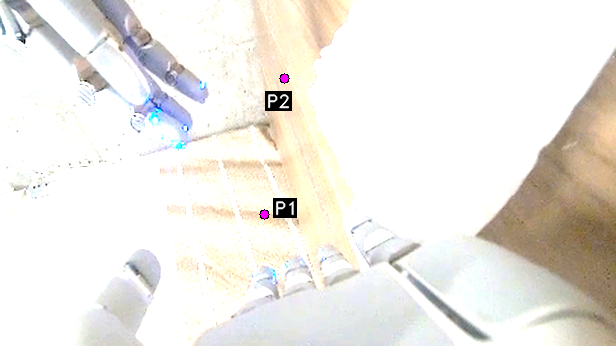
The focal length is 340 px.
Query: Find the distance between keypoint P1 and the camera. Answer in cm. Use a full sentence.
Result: From where the picture was taken, keypoint P1 is about 80.1 centimetres away.
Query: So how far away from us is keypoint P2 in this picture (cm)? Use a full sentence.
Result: The camera's distance to keypoint P2 comes out to 56.7 centimetres.
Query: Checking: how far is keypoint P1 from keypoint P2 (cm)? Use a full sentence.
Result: The direct distance between keypoint P1 and keypoint P2 works out to 33.6 centimetres.
